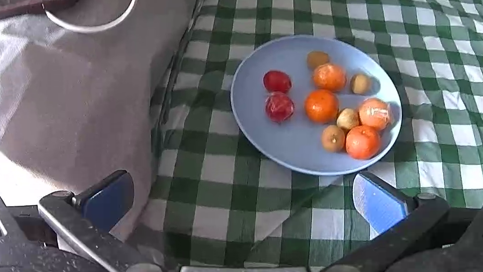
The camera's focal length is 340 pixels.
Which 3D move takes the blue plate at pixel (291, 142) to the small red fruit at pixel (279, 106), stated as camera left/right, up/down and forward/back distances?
Left: 1.3 centimetres, then up: 3.9 centimetres, then forward: 0.4 centimetres
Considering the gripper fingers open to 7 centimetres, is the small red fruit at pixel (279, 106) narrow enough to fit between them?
Yes
